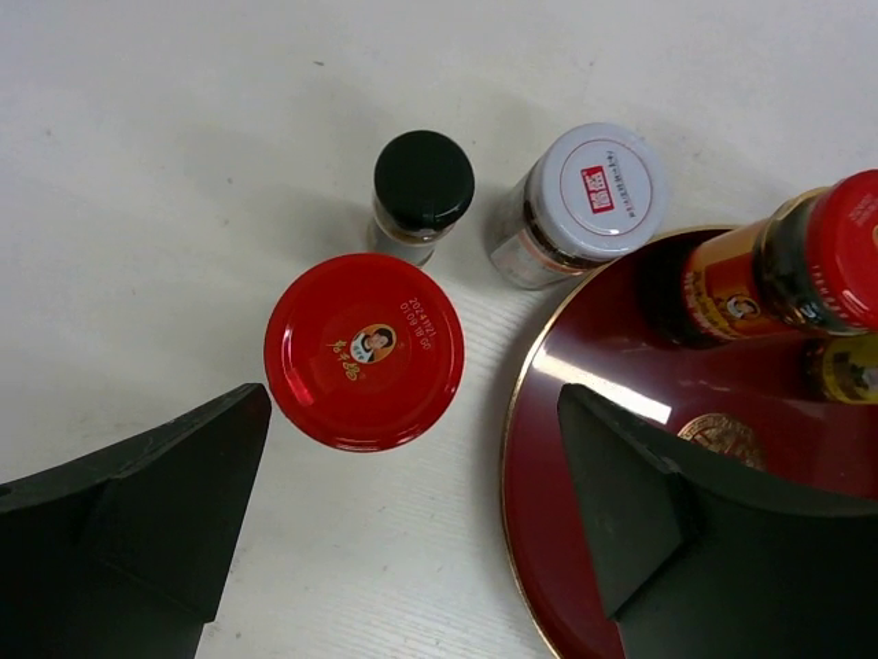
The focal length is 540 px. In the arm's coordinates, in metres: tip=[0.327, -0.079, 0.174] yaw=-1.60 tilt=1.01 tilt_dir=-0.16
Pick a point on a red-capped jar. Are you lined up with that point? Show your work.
Red-capped jar: pixel (364, 337)
Going straight down, the gripper lands at: (398, 397)
Error right in the picture ≈ -0.012 m
Error up in the picture ≈ 0.020 m
Picture right, in the arm's axes = (cos(yaw), sin(yaw)) = (cos(-1.60), sin(-1.60)) = (-0.029, -1.000)
Picture up, in the arm's axes = (-sin(yaw), cos(yaw)) = (1.000, -0.029)
Move = error right * picture right + error up * picture up = -0.012 * (-0.029, -1.000) + 0.020 * (1.000, -0.029) = (0.020, 0.011) m
Goal = tip + move = (0.327, -0.079) + (0.020, 0.011) = (0.347, -0.068) m
Distance to move = sqrt(0.020^2 + 0.011^2) = 0.023 m
Lined up (within 0.02 m)? 0.023 >= 0.02, so no
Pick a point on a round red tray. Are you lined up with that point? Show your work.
Round red tray: pixel (596, 343)
Going straight down, the gripper lands at: (398, 397)
Error right in the picture ≈ 0.141 m
Error up in the picture ≈ 0.032 m
Picture right, in the arm's axes = (cos(yaw), sin(yaw)) = (cos(-1.60), sin(-1.60)) = (-0.029, -1.000)
Picture up, in the arm's axes = (-sin(yaw), cos(yaw)) = (1.000, -0.029)
Move = error right * picture right + error up * picture up = 0.141 * (-0.029, -1.000) + 0.032 * (1.000, -0.029) = (0.028, -0.142) m
Goal = tip + move = (0.327, -0.079) + (0.028, -0.142) = (0.355, -0.221) m
Distance to move = sqrt(0.028^2 + (-0.142)^2) = 0.145 m
Lined up (within 0.02 m)? 0.145 >= 0.02, so no
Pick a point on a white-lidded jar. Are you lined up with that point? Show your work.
White-lidded jar: pixel (590, 205)
Going straight down, the gripper lands at: (398, 397)
Error right in the picture ≈ 0.091 m
Error up in the picture ≈ 0.084 m
Picture right, in the arm's axes = (cos(yaw), sin(yaw)) = (cos(-1.60), sin(-1.60)) = (-0.029, -1.000)
Picture up, in the arm's axes = (-sin(yaw), cos(yaw)) = (1.000, -0.029)
Move = error right * picture right + error up * picture up = 0.091 * (-0.029, -1.000) + 0.084 * (1.000, -0.029) = (0.081, -0.093) m
Goal = tip + move = (0.327, -0.079) + (0.081, -0.093) = (0.408, -0.172) m
Distance to move = sqrt(0.081^2 + (-0.093)^2) = 0.123 m
Lined up (within 0.02 m)? 0.123 >= 0.02, so no
